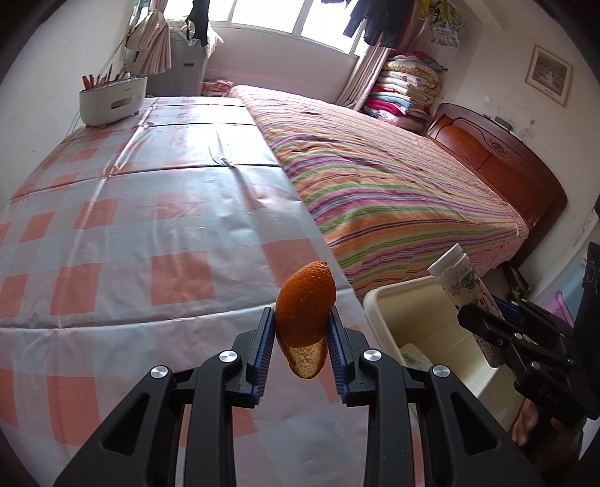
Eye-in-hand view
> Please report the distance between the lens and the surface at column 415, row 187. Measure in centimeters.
49.3 centimeters
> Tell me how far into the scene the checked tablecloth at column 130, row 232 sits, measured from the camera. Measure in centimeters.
19.5 centimeters
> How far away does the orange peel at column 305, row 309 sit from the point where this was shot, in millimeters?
112 millimeters
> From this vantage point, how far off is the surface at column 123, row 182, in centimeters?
24.4 centimeters
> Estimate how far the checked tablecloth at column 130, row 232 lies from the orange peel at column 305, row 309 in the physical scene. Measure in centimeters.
20.7 centimeters
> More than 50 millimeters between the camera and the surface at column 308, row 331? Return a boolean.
true
